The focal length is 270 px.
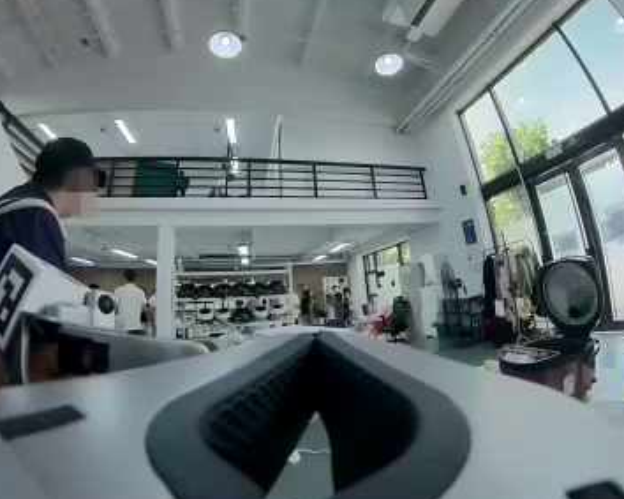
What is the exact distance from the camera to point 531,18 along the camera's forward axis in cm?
237.1

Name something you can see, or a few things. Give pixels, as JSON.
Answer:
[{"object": "cooker", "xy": [557, 355]}]

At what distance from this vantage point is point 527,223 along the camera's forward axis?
12.097ft

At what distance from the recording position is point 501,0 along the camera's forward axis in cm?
255.5

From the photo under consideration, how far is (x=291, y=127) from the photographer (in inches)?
212.63

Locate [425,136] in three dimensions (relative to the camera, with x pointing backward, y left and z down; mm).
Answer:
(-5608, -2712, -2626)

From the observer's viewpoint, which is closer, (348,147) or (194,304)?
(194,304)

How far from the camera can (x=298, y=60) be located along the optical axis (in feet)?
16.769

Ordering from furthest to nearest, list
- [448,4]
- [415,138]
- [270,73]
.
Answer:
1. [415,138]
2. [270,73]
3. [448,4]

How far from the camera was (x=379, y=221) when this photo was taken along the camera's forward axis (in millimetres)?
5068

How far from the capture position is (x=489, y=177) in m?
4.411

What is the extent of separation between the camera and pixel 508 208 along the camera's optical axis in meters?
4.055

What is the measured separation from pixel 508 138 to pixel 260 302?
526.8 cm

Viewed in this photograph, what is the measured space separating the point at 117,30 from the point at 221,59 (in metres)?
2.416

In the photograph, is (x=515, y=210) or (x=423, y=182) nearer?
(x=515, y=210)

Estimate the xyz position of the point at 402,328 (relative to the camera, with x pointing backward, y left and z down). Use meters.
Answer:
(-6.315, -2.192, 1.984)

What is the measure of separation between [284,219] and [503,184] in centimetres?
402.1

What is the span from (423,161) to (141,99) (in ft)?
21.553
